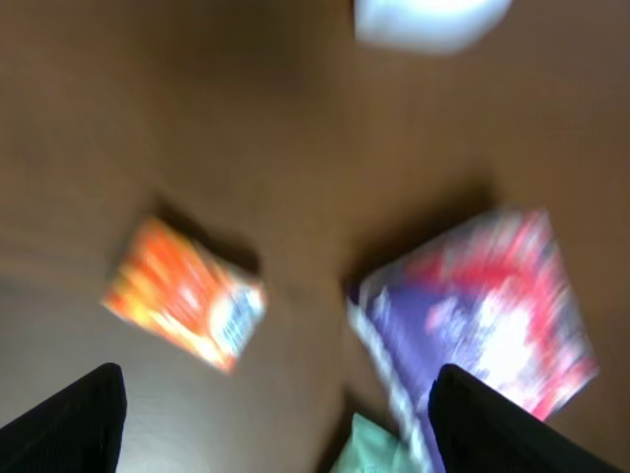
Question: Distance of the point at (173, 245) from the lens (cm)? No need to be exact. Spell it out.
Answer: twenty-two centimetres

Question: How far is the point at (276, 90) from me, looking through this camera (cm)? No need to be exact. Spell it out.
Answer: twenty-six centimetres

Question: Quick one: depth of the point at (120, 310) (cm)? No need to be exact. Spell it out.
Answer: twenty-one centimetres

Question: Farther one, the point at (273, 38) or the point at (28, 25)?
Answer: the point at (273, 38)

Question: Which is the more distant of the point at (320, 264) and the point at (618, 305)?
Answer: the point at (618, 305)

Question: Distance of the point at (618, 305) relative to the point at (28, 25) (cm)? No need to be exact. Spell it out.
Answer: forty-seven centimetres

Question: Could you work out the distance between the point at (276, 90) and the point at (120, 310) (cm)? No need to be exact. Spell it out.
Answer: sixteen centimetres

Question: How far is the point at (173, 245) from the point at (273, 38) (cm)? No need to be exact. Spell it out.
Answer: fourteen centimetres

